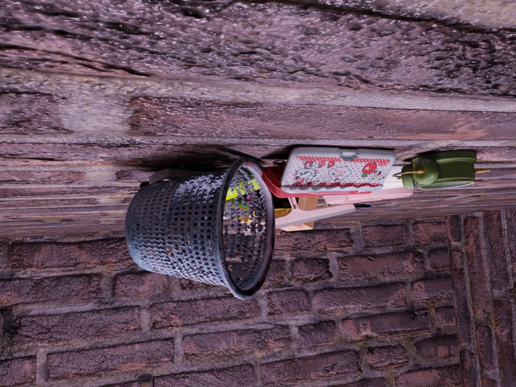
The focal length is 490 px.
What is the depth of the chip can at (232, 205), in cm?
122.9
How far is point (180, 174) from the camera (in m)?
0.90
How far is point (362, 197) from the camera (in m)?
1.22
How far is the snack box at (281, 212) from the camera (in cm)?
115.3
